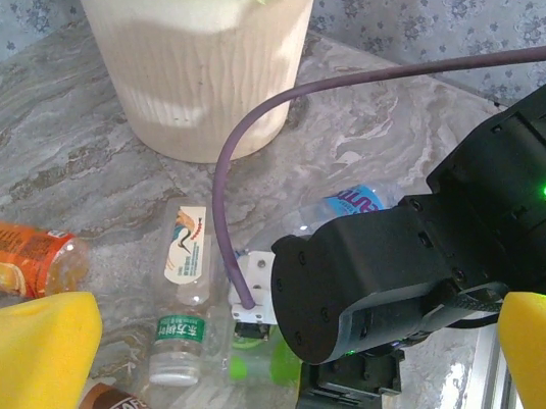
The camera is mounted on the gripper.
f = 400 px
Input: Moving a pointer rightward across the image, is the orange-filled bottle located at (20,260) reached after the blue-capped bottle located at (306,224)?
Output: no
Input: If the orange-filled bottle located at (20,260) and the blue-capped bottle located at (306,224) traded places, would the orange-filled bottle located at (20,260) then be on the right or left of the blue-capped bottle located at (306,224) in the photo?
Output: right
